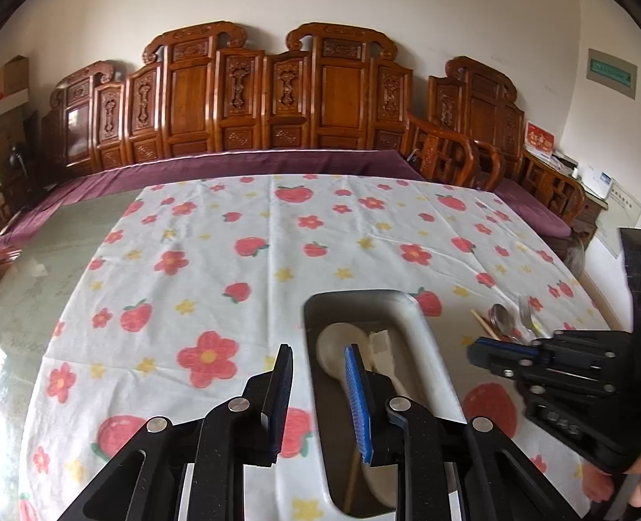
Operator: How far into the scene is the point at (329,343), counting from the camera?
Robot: about 25.8 centimeters
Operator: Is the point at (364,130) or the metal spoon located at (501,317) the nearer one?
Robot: the metal spoon located at (501,317)
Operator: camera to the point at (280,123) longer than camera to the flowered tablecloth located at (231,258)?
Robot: yes
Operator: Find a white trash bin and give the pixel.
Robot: no white trash bin visible
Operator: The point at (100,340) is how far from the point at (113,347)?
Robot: about 2.8 centimeters
